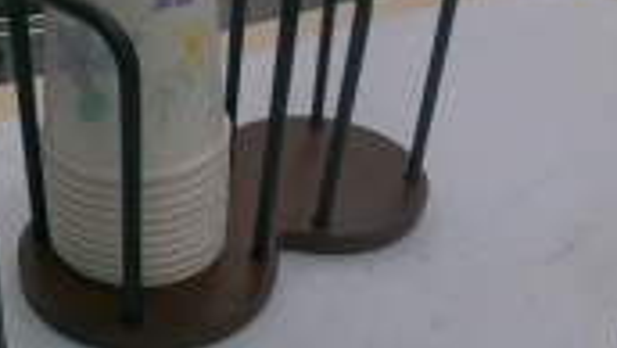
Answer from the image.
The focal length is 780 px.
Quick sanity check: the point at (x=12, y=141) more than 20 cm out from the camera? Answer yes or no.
Yes

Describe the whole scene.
A holder with a dark brown base and dark upright rods stands on a pale surface. A stack of pale cups with a floral pattern sits in its left section, while the right section is empty. The picture is somewhat blurry.

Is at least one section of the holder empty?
Yes, the section on the right has nothing in it.

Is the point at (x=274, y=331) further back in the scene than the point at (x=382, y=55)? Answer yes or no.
No

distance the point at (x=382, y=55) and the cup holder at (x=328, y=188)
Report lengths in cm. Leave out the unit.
23

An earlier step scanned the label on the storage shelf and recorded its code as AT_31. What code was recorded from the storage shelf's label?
The code was AT_31.

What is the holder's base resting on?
The base is resting on a pale, whitish surface.

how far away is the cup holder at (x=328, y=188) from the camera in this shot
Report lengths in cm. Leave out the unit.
33

